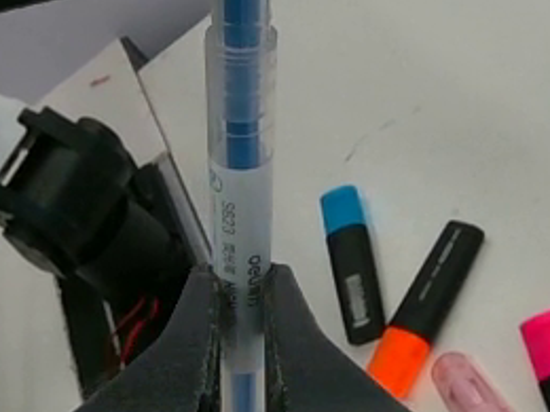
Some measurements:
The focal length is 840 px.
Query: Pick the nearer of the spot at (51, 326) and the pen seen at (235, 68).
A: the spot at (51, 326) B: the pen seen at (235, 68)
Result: B
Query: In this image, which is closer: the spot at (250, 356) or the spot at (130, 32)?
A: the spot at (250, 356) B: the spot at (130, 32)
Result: A
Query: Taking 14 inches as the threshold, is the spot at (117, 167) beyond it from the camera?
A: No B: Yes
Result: B
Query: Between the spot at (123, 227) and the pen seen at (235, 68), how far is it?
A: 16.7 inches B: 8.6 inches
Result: A
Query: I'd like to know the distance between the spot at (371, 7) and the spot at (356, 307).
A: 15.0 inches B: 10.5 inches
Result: B
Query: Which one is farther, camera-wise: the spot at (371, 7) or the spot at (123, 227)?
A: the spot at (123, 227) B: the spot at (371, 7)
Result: B
